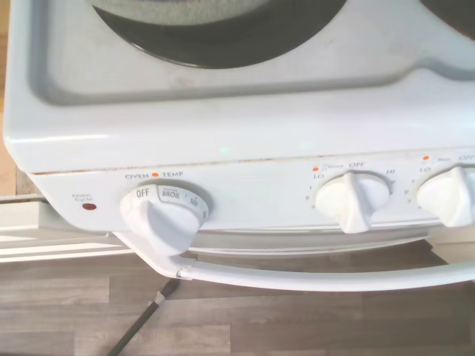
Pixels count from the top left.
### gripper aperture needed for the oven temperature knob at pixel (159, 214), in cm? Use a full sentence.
Edge to edge, the oven temperature knob at pixel (159, 214) spans 4.1 centimeters.

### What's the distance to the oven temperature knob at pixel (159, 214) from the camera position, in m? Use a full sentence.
Looking through the camera, the oven temperature knob at pixel (159, 214) is about 0.295 meters away.

